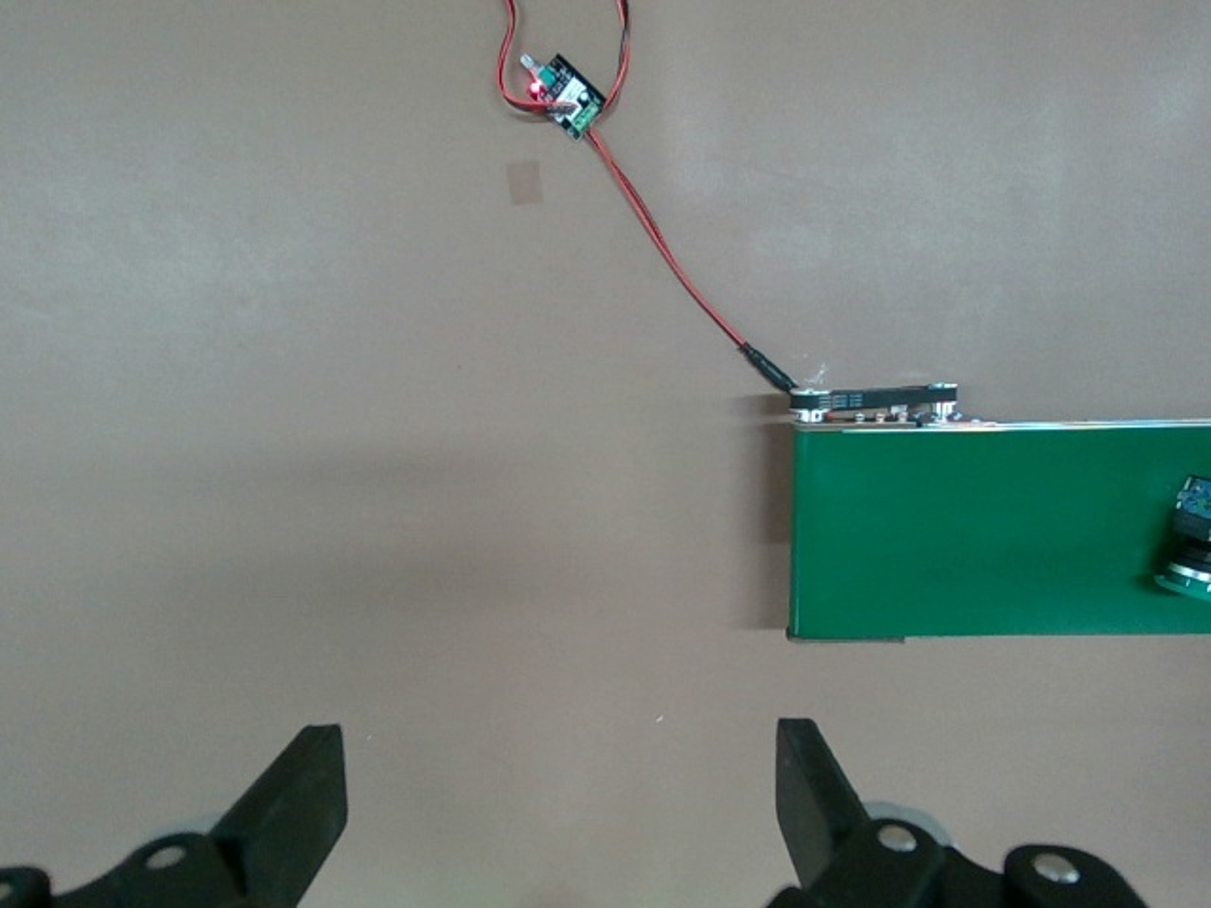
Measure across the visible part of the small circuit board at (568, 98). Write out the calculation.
Real size: about 6.4 cm
Endpoints: (528, 58), (592, 122)
Size in the image = sqrt((592 - 528)^2 + (122 - 58)^2) = 91 px
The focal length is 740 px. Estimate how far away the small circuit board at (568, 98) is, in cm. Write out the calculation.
Depth = focal length * real size / size in the image = 740 * 6.4 / 91 = 52.0 cm
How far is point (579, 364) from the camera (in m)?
0.558
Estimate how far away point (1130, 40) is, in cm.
50.2
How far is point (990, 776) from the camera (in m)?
0.609
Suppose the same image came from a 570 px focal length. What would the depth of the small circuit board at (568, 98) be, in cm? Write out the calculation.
Depth = focal length * real size / size in the image = 570 * 6.4 / 91 = 40.1 cm
